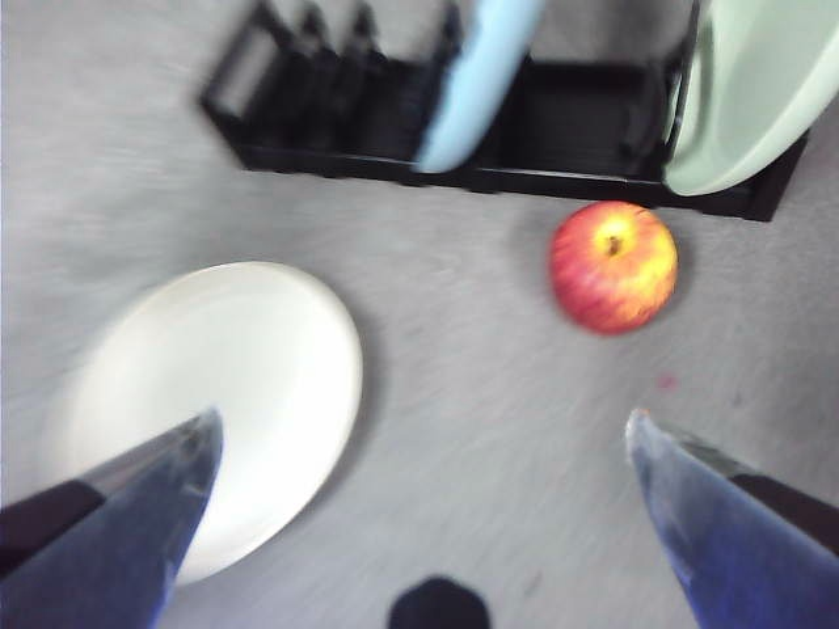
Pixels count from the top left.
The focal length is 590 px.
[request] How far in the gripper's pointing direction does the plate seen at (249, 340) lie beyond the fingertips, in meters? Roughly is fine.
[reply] 0.27
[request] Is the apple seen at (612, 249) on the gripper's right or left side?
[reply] right
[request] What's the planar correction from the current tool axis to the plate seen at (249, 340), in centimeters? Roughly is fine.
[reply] 13 left, then 10 down
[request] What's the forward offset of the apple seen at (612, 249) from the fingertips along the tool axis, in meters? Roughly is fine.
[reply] 0.19
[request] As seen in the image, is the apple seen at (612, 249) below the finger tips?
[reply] no
